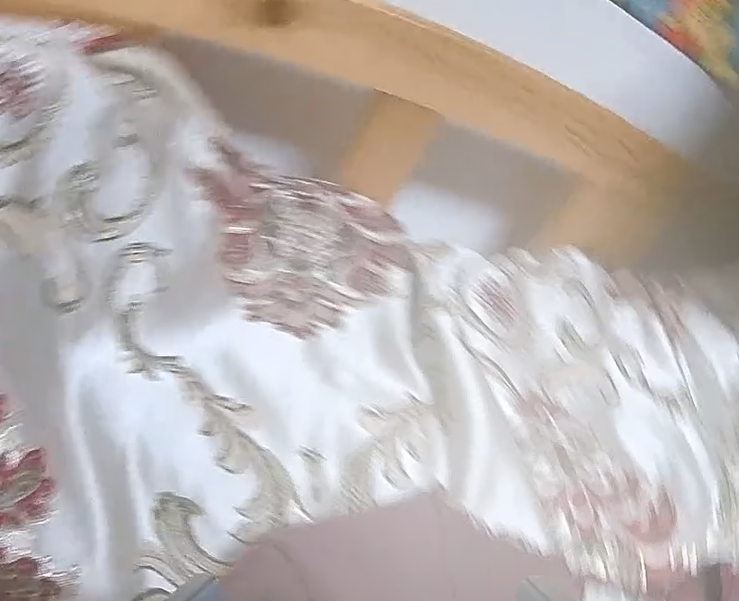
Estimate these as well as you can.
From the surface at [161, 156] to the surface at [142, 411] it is 15 centimetres.
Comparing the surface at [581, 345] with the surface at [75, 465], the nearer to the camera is the surface at [75, 465].
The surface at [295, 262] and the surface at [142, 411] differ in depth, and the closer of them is the surface at [142, 411].
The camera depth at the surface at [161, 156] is 35 centimetres.
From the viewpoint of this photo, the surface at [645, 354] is 46 centimetres away.
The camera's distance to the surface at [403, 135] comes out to 45 centimetres.
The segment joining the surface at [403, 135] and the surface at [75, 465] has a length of 30 centimetres.
